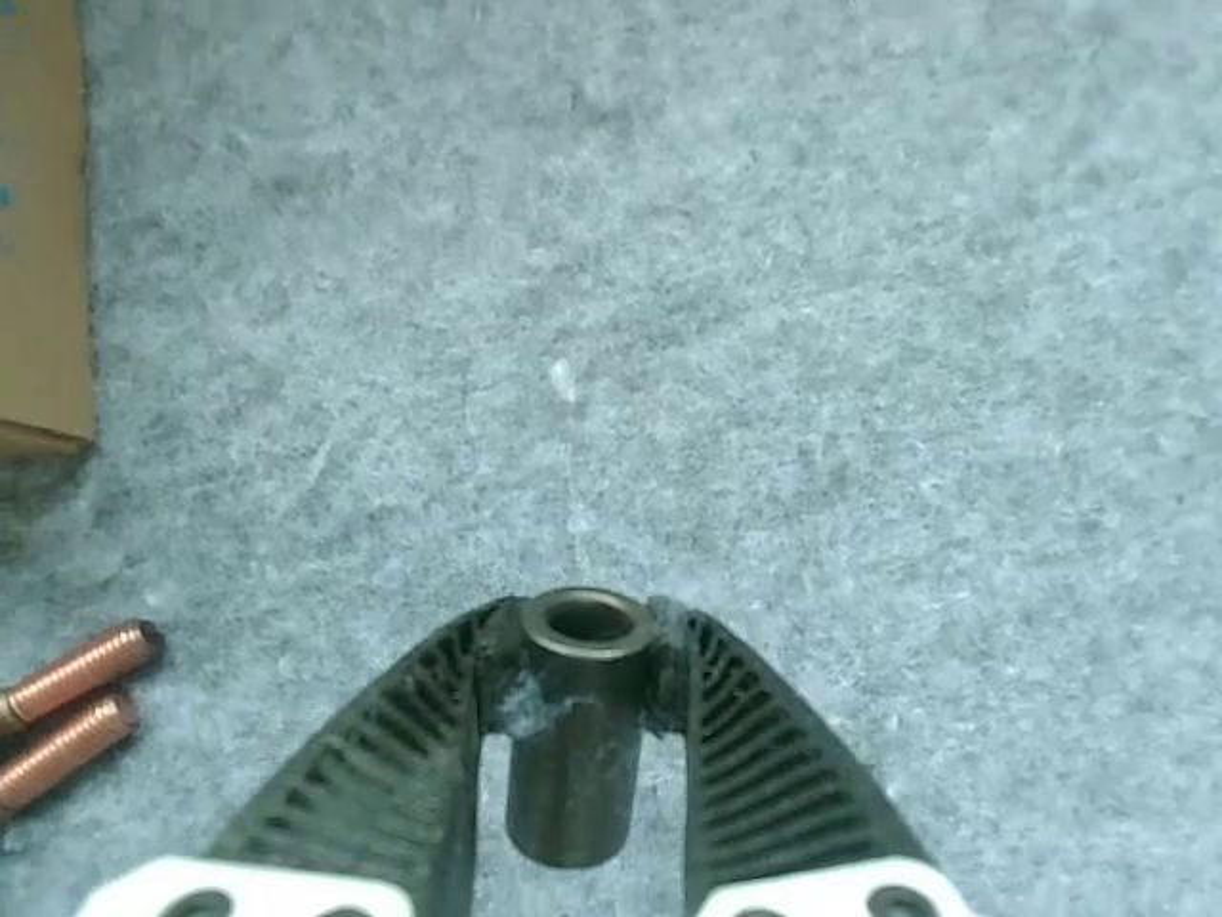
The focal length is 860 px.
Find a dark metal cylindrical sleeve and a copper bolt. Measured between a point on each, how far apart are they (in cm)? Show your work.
Dark metal cylindrical sleeve: at (613, 631), depth ≈ 12.0 cm
Copper bolt: at (107, 721), depth ≈ 17.2 cm
Difference across the image ≈ 10.6 cm
Depth difference = 17.2 - 12.0 = 5.2 cm
Distance = √(difference across the image² + depth difference²) = √(10.6² + 5.2²) = 11.8 cm
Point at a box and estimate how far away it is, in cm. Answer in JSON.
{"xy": [44, 211], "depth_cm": 18.1}
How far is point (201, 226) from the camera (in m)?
0.194
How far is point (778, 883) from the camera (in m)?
0.076
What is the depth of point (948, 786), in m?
0.163
